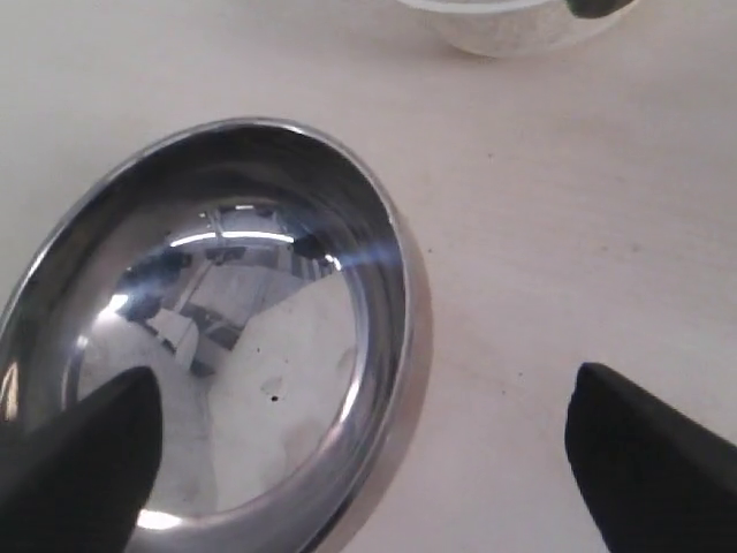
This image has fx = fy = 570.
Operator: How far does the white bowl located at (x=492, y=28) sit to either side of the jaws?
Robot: Right: 44 millimeters
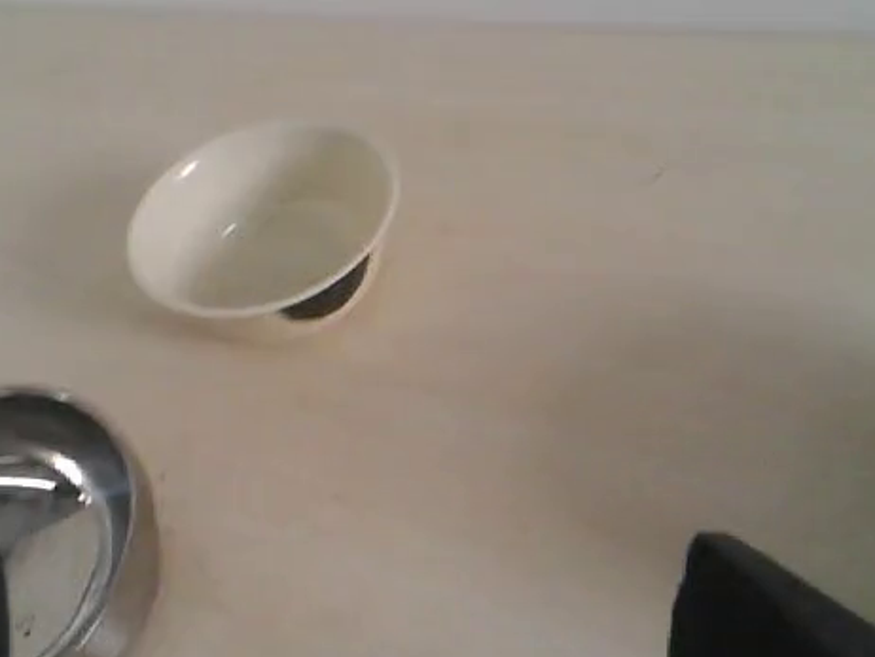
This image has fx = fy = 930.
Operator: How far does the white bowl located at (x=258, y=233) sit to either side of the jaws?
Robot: Left: 40 millimeters
